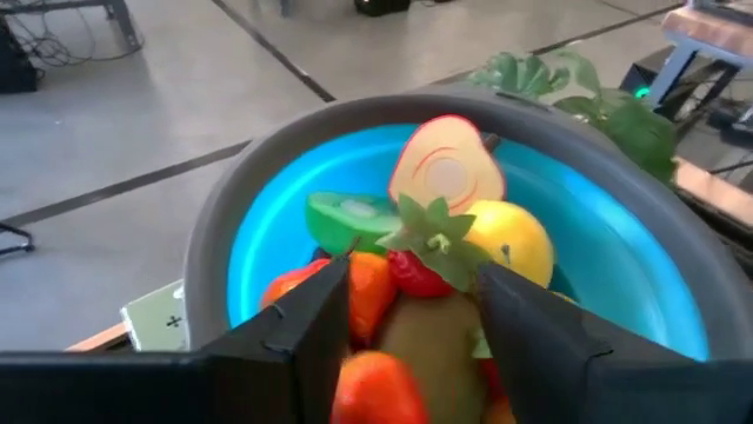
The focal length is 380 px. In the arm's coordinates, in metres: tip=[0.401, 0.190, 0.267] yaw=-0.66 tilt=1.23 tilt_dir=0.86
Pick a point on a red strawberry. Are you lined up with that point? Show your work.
Red strawberry: pixel (411, 271)
Going straight down, the gripper lands at: (390, 357)
Offset right in the image ≈ 0.005 m
Offset up in the image ≈ 0.026 m
Image right, in the arm's axes = (cos(yaw), sin(yaw)) = (cos(-0.66), sin(-0.66)) = (0.790, -0.613)
Image up, in the arm's axes = (-sin(yaw), cos(yaw)) = (0.613, 0.790)
Move = offset right · image right + offset up · image up = 0.005 · (0.790, -0.613) + 0.026 · (0.613, 0.790) = (0.020, 0.017) m
Target = tip + move = (0.401, 0.190) + (0.020, 0.017) = (0.421, 0.207) m
Length of the move = √(0.020² + 0.017²) = 0.026 m
Lined up (within 0.02 m)? 0.026 ≥ 0.02, so no
